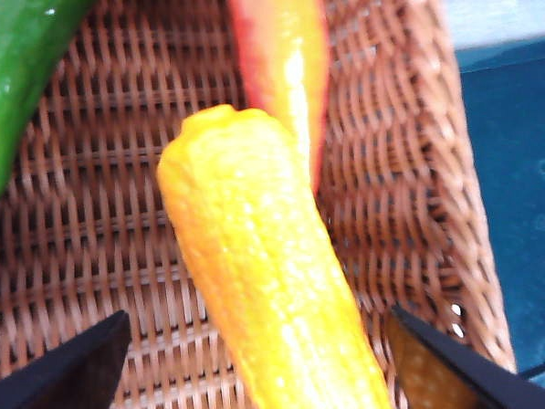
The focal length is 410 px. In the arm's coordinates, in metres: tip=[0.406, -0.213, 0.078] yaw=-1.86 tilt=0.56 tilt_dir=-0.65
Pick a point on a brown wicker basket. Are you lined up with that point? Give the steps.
Brown wicker basket: at (75, 246)
Spot straight below the gripper: (263, 319)
Gap right in the image ≈ -0.060 m
Gap up in the image ≈ 0.024 m
Image right, in the arm's axes = (cos(yaw), sin(yaw)) = (cos(-1.86), sin(-1.86)) = (-0.285, -0.958)
Image up, in the arm's axes = (-sin(yaw), cos(yaw)) = (0.958, -0.285)
Move = gap right × image right + gap up × image up = -0.060 × (-0.285, -0.958) + 0.024 × (0.958, -0.285) = (0.040, 0.051) m
Goal = tip + move = (0.406, -0.213) + (0.040, 0.051) = (0.446, -0.162) m
Distance to move = √(0.040² + 0.051²) = 0.065 m
Lined up (within 0.02 m)? 0.065 ≥ 0.02, so no
